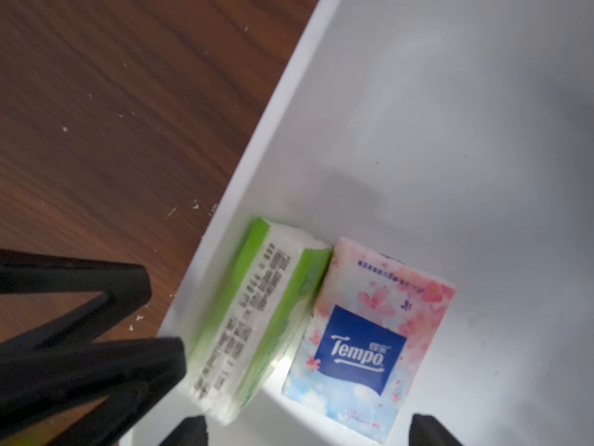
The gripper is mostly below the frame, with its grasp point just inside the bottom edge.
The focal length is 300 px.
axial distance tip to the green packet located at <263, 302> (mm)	36
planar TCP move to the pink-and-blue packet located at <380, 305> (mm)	right 35, up 14
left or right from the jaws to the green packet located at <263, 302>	left
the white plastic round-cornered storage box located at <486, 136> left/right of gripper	right
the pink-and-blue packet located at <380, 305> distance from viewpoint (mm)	133
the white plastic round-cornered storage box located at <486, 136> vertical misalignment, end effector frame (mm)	up 76
